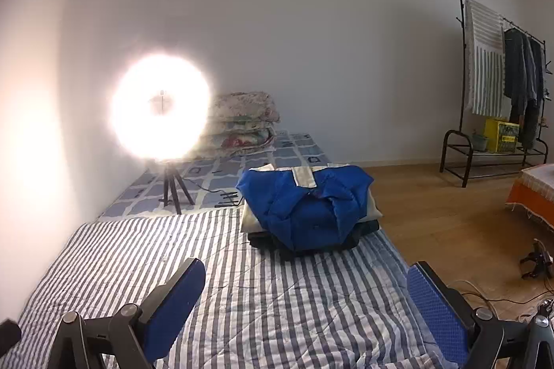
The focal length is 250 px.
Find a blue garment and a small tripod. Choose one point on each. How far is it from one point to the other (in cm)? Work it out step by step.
Blue garment: at (305, 217), depth ≈ 51.7 cm
Small tripod: at (171, 175), depth ≈ 71.4 cm
Difference in the image plane ≈ 44.7 cm
Depth difference = 71.4 - 51.7 = 19.7 cm
Total distance = sqrt(difference in the image plane^2 + depth difference^2) = sqrt(44.7^2 + 19.7^2) = 48.8 cm
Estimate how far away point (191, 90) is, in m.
0.643
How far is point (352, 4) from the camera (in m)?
1.433
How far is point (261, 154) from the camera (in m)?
1.299
